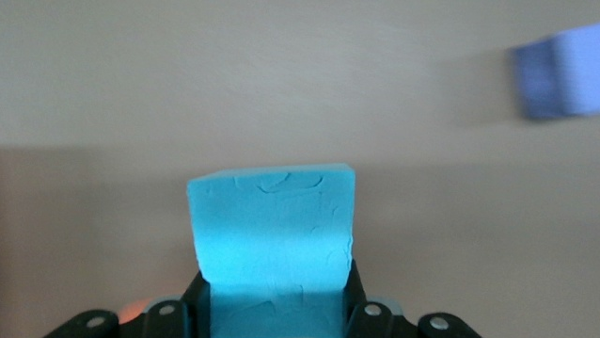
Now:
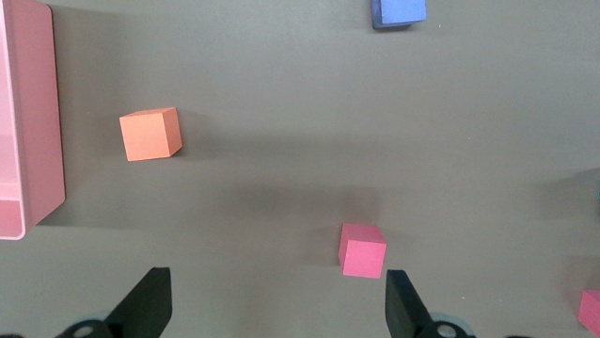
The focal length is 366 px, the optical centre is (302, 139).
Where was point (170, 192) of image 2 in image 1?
out of view
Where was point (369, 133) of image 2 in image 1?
[535, 300]
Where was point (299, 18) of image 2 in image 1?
[393, 118]
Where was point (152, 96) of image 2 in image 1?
[149, 277]
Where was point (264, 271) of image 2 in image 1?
out of view
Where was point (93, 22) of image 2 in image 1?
[43, 163]
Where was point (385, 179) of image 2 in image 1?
out of view
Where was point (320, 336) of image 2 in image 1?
out of view
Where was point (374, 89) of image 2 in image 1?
[536, 224]
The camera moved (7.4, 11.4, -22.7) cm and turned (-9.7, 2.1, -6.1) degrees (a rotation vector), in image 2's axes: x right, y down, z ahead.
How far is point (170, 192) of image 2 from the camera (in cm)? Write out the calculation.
Same point in image 1: out of view, so can't triangulate
Estimated depth: about 57.9 cm
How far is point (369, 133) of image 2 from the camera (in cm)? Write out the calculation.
Same point in image 1: (535, 300)
Lens distortion: small
Corrected for the turn = (535, 300) rotated by (9.7, -2.1, 6.1) degrees = (490, 249)
Disparity in x = 490 - 369 = 121 px
Pixels from centre = 490 - 302 = 188 px
Depth = (focal length * move right - pixels from centre * move ahead) / disparity = (366 * 7.4 - 188 * (-22.7)) / 121 = (2708.4 - (-4267.6)) / 121 = 6976 / 121 = 57.7 cm
